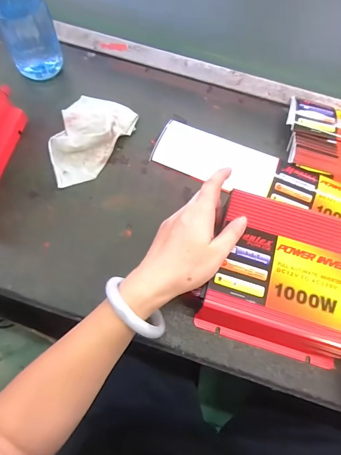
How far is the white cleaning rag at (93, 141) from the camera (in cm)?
45.1
